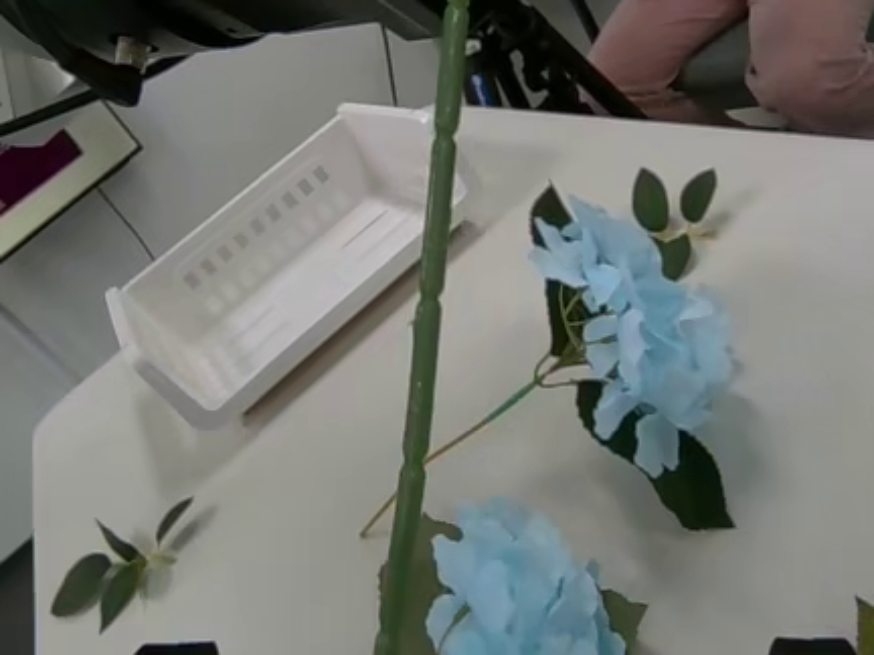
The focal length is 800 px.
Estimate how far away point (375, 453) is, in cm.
61.0
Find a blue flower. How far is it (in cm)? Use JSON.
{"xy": [652, 346], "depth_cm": 39.9}
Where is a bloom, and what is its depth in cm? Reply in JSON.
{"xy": [516, 617], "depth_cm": 33.1}
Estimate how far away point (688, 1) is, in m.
1.506
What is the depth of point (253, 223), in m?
0.955
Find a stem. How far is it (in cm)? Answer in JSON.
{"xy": [506, 405], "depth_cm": 56.6}
